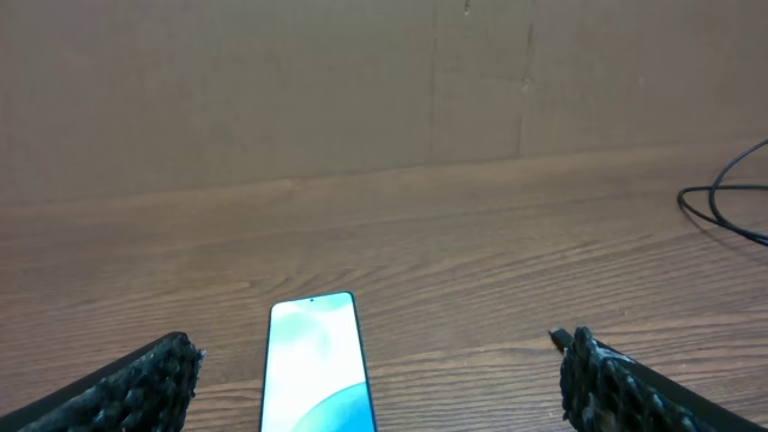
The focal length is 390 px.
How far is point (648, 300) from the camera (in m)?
0.346
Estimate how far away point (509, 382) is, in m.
0.281
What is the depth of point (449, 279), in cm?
38.6
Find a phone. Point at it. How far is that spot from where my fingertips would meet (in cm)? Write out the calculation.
Where the fingertips would meet: pixel (380, 354), depth ≈ 9.5 cm
Phone: pixel (316, 394), depth ≈ 27.0 cm
Ahead = object depth - fingertip depth = 27.0 - 9.5 = 17.5 cm
Right of the fingertips ≈ -4.7 cm
Down from the fingertips ≈ 9.0 cm
Total distance = √(ahead² + right² + down²) = √(17.5² + (-4.7)² + 9.0²) = 20.2 cm
